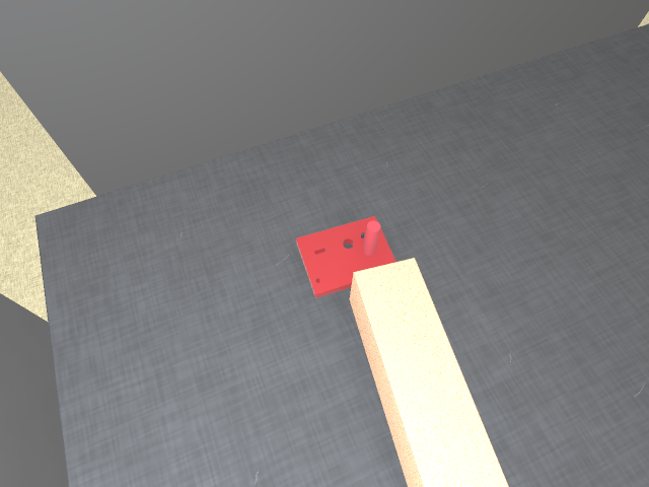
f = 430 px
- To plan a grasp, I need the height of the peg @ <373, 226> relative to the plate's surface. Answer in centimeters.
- around 5.9 centimeters
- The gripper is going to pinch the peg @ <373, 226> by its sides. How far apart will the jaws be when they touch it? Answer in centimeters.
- around 1.6 centimeters
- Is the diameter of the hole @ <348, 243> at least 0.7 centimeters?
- yes
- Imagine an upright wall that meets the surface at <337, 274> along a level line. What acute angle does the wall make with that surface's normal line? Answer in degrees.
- around 0°
